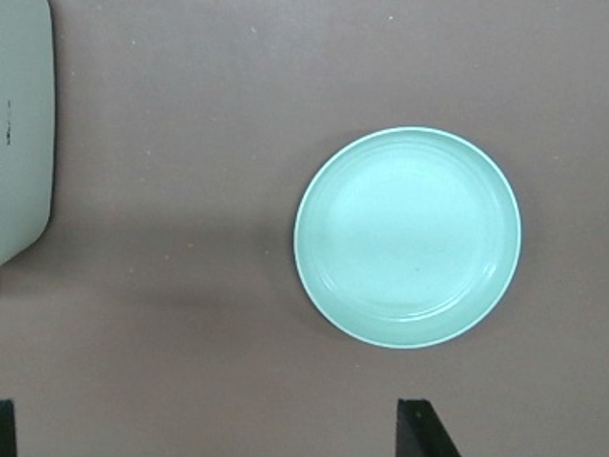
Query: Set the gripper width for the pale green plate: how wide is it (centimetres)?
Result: 19.7 cm.
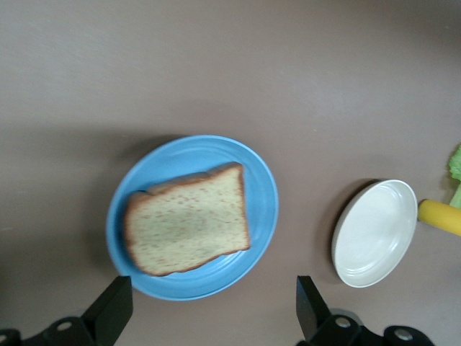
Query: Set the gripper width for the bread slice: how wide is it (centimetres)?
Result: 14.1 cm.
